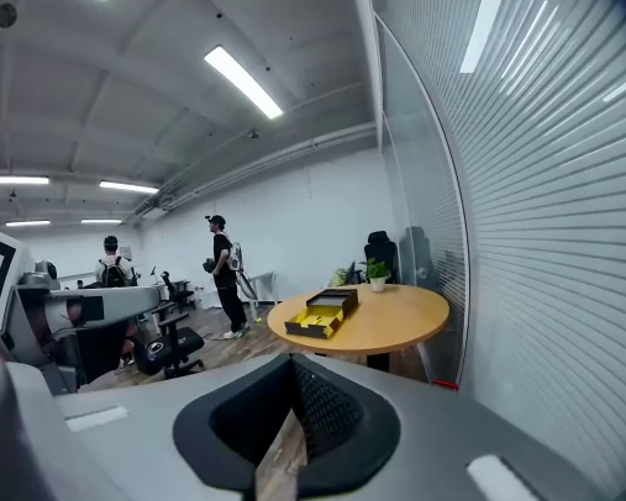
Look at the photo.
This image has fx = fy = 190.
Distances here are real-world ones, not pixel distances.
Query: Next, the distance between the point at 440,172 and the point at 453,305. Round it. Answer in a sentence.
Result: The real-world distance between the point at 440,172 and the point at 453,305 is approximately 26 in.
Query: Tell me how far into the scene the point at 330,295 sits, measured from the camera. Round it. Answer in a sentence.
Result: The distance from the camera to the point at 330,295 is 42 in.
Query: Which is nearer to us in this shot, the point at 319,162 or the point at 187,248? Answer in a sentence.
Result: Between the point at 187,248 and the point at 319,162, the nearer to the camera turns out to be the point at 319,162.
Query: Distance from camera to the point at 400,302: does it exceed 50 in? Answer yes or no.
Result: No
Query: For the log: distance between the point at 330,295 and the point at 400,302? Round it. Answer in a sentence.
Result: The segment joining the point at 330,295 and the point at 400,302 has a length of 15 in.
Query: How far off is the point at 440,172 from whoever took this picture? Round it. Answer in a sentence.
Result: The point at 440,172 sits 32 in from the camera.
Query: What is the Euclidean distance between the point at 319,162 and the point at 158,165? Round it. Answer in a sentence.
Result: The point at 158,165 lies at a distance from the point at 319,162 of about 151 in.
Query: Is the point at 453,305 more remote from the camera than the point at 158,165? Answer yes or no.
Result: No
